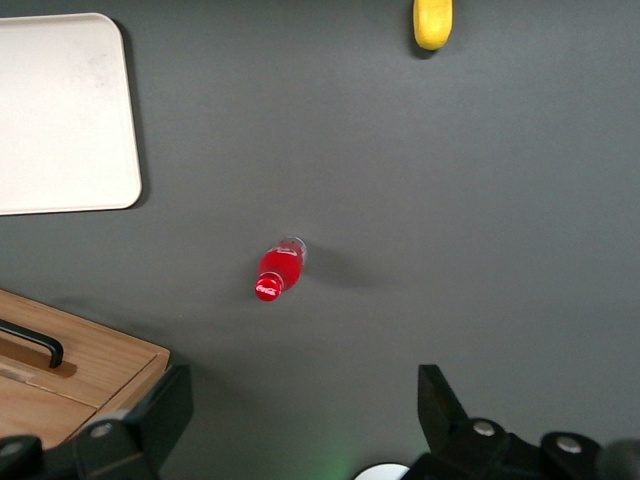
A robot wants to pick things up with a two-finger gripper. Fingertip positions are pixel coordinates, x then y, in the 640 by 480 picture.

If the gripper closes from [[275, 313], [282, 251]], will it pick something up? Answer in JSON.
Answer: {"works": true}

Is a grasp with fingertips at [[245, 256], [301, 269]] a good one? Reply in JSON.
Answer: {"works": false, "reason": "slips"}

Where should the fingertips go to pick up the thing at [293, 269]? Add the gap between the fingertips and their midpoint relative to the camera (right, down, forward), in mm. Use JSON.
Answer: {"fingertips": [[247, 268], [298, 284]], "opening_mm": 61, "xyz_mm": [-59, 41, 442]}

